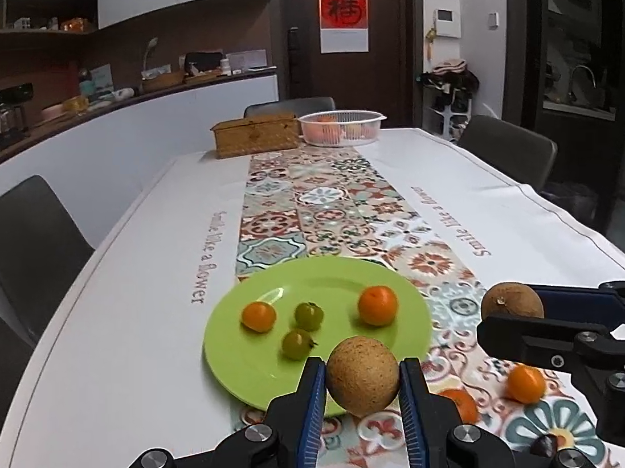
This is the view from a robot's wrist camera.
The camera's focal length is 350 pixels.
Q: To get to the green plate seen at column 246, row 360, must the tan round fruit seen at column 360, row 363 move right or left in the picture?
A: left
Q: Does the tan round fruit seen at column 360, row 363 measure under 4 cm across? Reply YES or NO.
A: YES
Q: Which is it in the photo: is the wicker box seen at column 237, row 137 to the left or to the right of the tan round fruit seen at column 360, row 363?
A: left
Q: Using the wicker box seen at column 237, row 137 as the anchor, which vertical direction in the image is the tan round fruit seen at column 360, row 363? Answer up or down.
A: down
